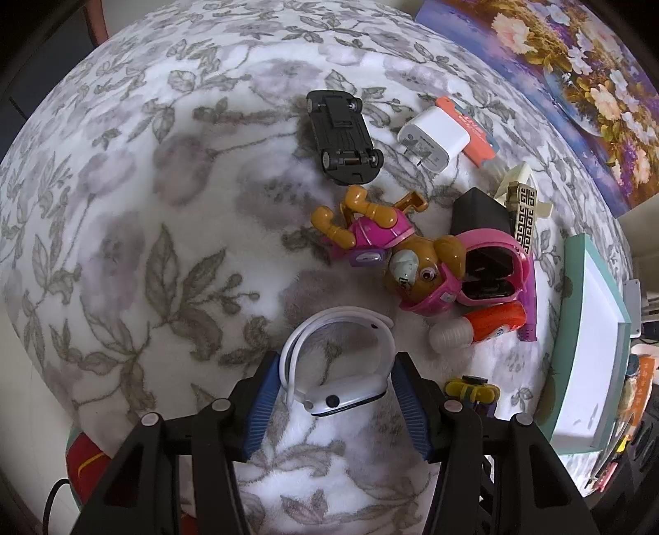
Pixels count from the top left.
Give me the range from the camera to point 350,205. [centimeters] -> around 11.5 centimeters
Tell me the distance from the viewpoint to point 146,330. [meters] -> around 0.114 meters
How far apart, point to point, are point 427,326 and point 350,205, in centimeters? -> around 8.5 centimeters
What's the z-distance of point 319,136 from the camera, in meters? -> around 0.125 meters
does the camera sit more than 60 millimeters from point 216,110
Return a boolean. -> true
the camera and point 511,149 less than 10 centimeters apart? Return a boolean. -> false
